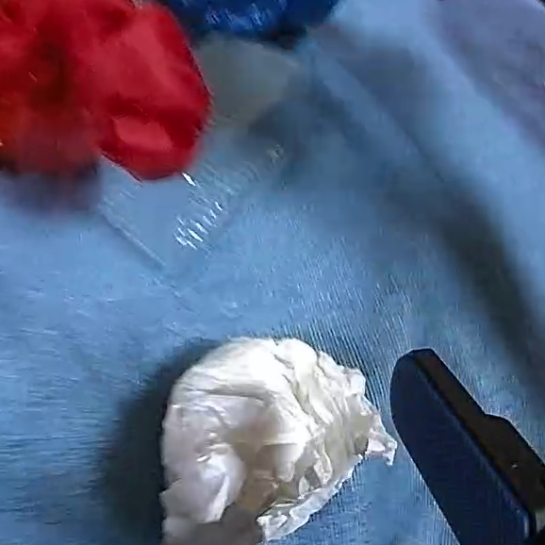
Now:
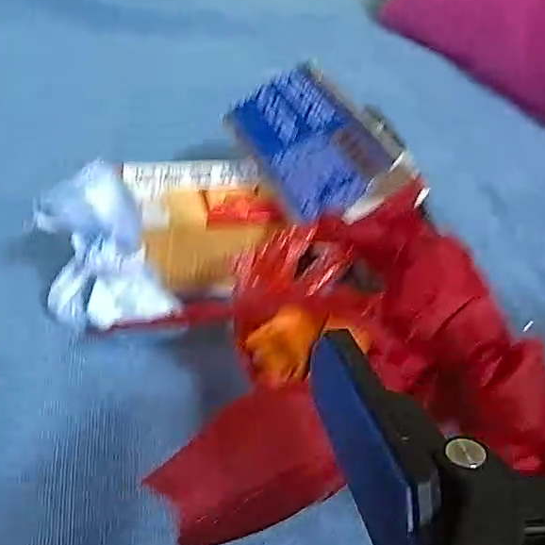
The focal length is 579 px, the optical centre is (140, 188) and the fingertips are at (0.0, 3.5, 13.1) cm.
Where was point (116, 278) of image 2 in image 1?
out of view
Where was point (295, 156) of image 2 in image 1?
out of view
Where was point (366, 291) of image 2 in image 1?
out of view
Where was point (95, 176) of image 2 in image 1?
out of view
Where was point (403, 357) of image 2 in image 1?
[14, 36]
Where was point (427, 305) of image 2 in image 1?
out of view
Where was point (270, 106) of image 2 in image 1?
out of view
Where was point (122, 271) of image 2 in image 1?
out of view
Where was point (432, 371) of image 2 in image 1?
[42, 46]
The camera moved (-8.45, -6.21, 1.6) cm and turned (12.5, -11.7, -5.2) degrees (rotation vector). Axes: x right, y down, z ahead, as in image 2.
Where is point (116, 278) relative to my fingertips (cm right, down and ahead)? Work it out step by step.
In image 1: out of view, so can't triangulate
Depth by eye ≈ 22.8 cm
Right of the camera = (x − centre x) × depth / focal length = (116 − 140) × 22.8 / 579 = -0.9 cm
Down from the camera = (y − centre y) × depth / focal length = (278 − 188) × 22.8 / 579 = 3.5 cm
From the fingertips = (right, down, depth) − fingertips = (-0.9, 3.5, 22.8) − (0.0, 3.5, 13.1) = (-0.9, 0.0, 9.7) cm
Would the fingertips close on that exact spot? no
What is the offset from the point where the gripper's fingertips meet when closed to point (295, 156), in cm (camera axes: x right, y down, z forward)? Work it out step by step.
In image 1: out of view, so can't triangulate
Depth by eye ≈ 25.2 cm
Right of the camera ≈ 6.9 cm
Down from the camera ≈ -1.4 cm
From the fingertips = (right, down, depth) − fingertips = (6.9, -1.4, 25.2) − (0.0, 3.5, 13.1) = (6.9, -4.9, 12.1) cm
Would the fingertips close on that exact spot? no
